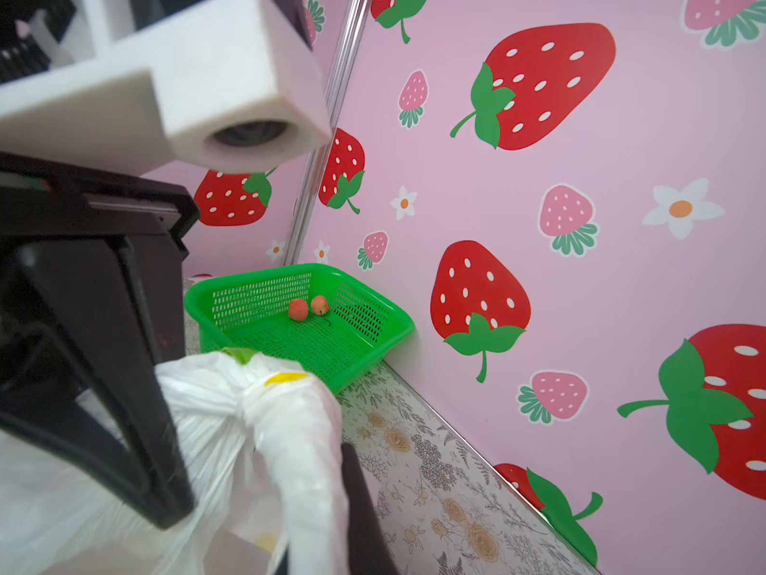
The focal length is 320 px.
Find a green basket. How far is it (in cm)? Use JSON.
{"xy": [238, 306], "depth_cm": 56.7}
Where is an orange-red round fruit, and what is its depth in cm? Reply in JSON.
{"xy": [299, 310], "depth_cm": 65.4}
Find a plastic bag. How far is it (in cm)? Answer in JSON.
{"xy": [21, 512], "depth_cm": 9.8}
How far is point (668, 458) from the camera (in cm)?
38.5
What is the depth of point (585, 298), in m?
0.445
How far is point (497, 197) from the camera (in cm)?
52.8
